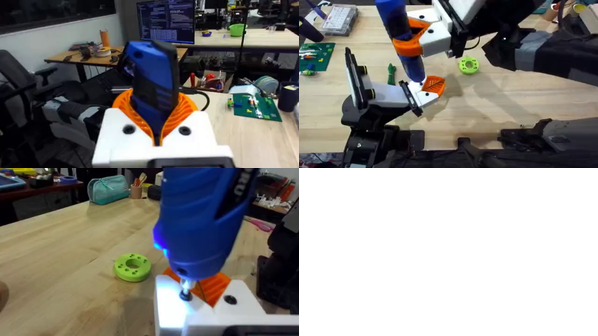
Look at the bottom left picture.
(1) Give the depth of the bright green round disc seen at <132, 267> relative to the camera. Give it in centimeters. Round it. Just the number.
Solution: 42
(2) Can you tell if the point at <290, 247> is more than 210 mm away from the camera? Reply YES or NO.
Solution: YES
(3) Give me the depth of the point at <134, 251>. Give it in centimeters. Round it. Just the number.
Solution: 49
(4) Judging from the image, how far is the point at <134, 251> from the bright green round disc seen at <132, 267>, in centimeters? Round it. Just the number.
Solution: 8
